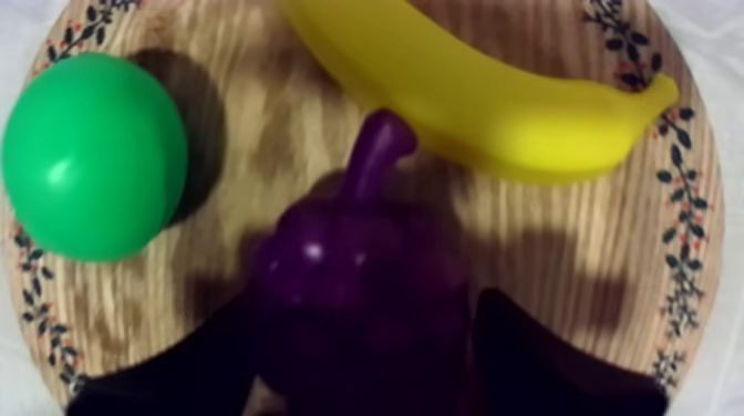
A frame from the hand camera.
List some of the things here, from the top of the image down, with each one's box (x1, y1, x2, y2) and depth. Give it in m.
round wooden plate: [2, 0, 723, 403]; 0.138 m
yellow toy banana: [283, 0, 679, 184]; 0.105 m
green ball: [2, 54, 187, 261]; 0.088 m

